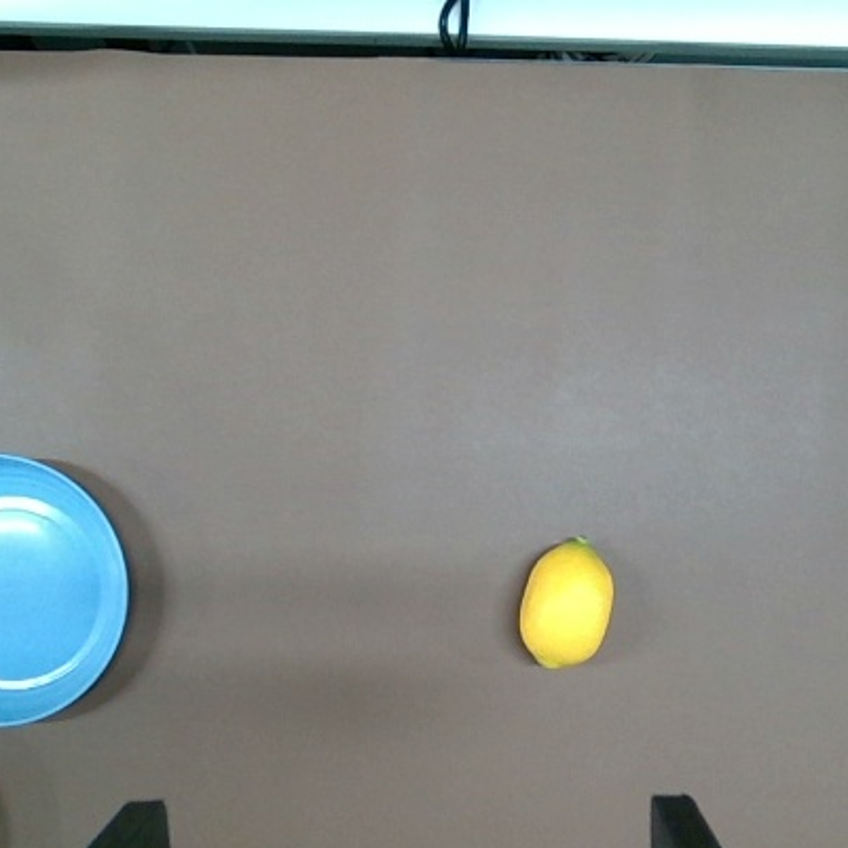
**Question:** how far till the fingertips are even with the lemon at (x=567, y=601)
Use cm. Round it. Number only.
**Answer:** 37

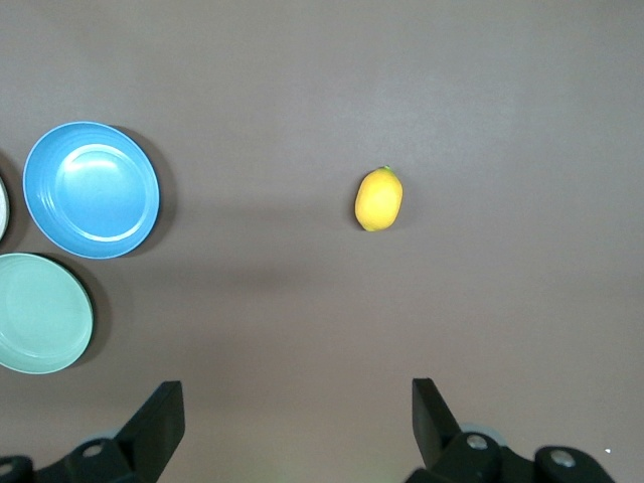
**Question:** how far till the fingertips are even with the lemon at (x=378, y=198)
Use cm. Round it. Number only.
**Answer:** 36

